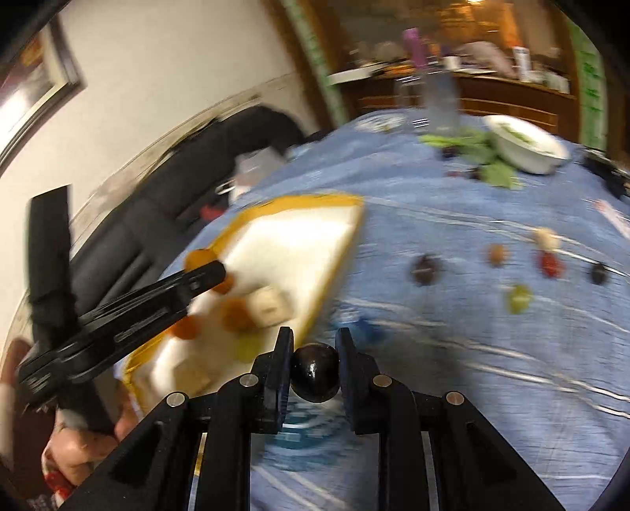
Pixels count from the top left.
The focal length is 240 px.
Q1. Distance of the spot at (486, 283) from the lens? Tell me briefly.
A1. Somewhere near 0.17m.

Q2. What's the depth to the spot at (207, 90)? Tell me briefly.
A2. Approximately 0.98m.

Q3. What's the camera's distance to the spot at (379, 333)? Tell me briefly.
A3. It's roughly 0.19m from the lens.

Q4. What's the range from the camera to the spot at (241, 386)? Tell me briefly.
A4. Maybe 0.07m.

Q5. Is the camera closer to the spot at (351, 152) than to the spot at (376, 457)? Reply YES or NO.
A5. NO

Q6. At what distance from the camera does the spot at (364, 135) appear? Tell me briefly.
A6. It's roughly 0.47m from the lens.

